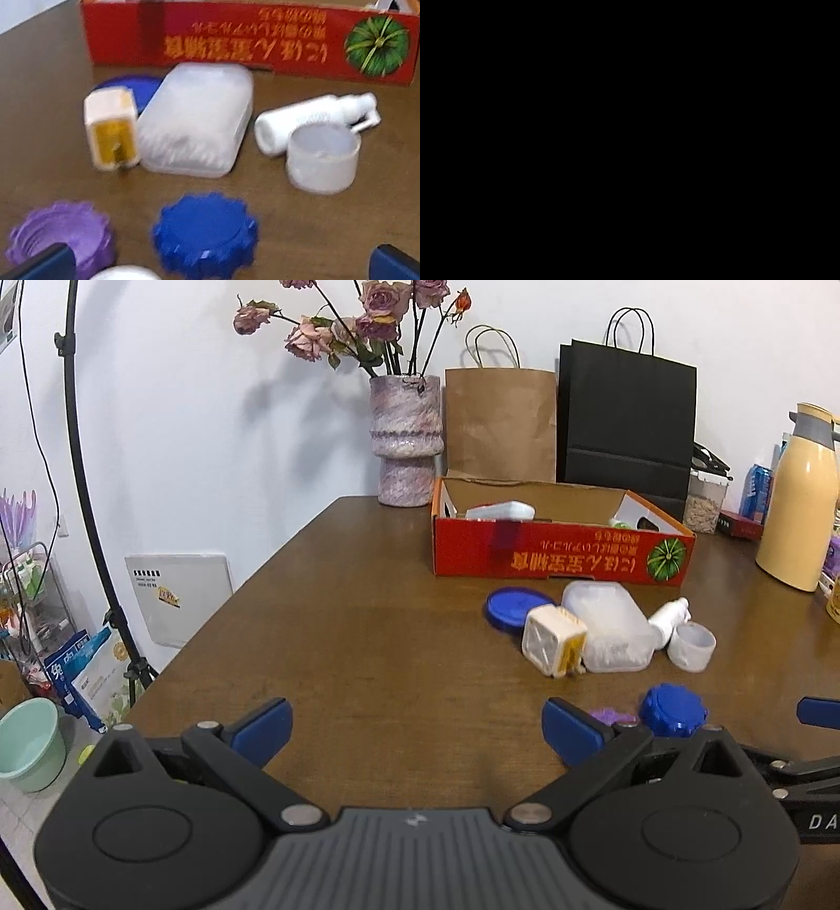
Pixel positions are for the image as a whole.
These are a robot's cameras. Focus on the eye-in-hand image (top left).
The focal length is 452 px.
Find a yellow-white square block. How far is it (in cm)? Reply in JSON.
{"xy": [111, 130], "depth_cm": 28.6}
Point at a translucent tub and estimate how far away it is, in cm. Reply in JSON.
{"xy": [195, 124], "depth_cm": 28.3}
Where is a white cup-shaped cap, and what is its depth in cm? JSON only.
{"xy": [324, 157], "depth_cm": 26.4}
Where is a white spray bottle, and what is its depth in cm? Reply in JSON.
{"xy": [314, 116], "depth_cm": 30.5}
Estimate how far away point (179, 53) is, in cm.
43.7
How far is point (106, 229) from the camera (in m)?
0.22
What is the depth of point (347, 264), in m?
0.22
